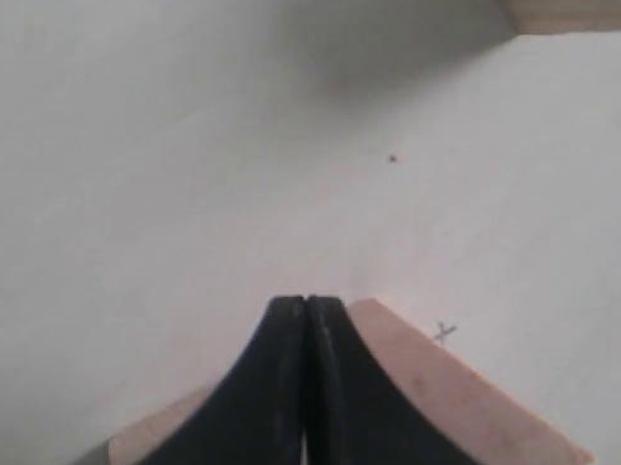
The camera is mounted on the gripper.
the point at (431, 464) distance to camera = 7 centimeters
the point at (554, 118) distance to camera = 19 centimeters
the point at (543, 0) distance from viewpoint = 16 centimeters
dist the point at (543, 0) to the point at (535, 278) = 9 centimeters
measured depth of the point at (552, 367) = 21 centimeters
